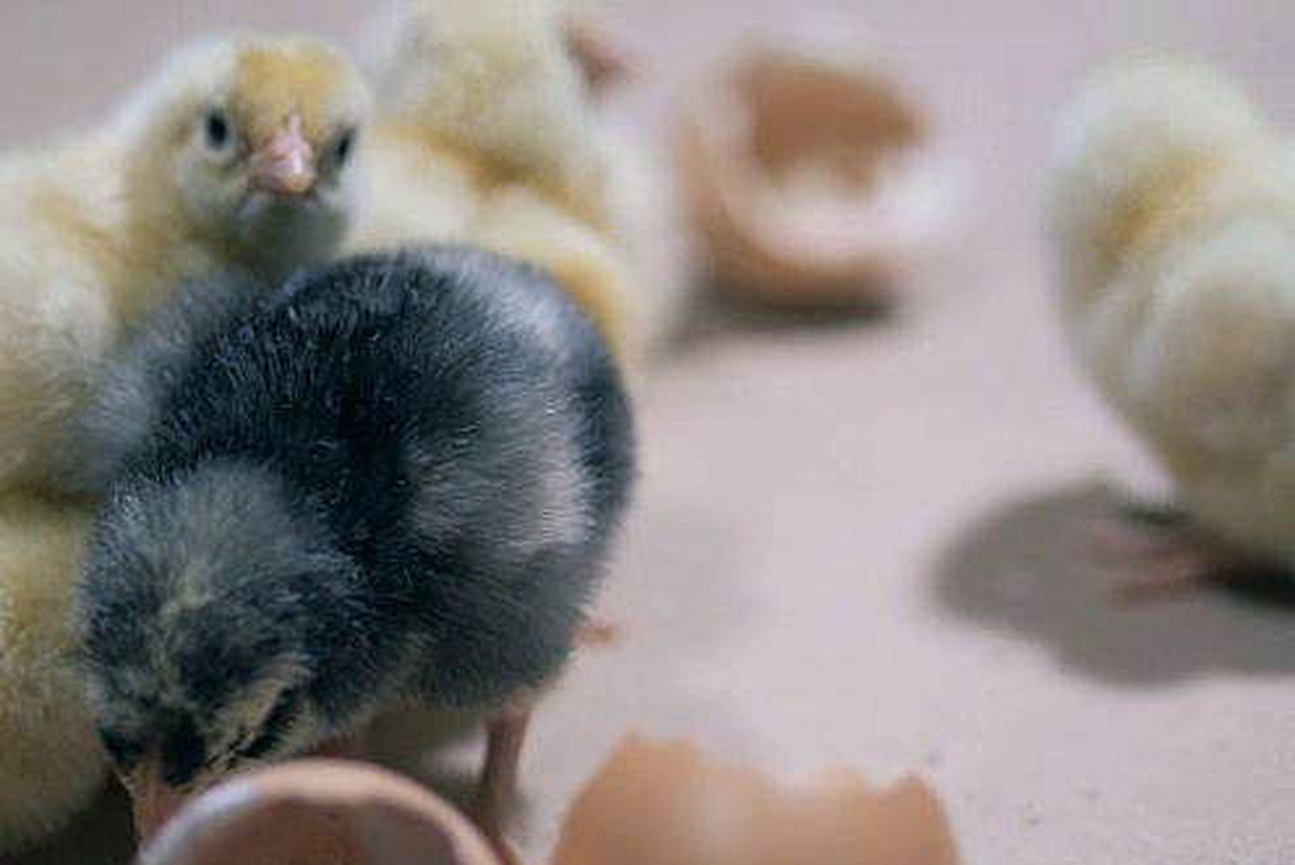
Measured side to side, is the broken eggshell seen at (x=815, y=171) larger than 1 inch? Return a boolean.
True

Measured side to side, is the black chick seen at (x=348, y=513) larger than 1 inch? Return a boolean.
True

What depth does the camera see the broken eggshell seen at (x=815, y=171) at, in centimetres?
50.4 centimetres.

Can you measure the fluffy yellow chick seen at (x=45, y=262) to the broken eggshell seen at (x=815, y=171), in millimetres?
210 millimetres.

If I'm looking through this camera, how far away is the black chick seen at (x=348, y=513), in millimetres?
296 millimetres.

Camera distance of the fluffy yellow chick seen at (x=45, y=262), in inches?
13.0 inches.

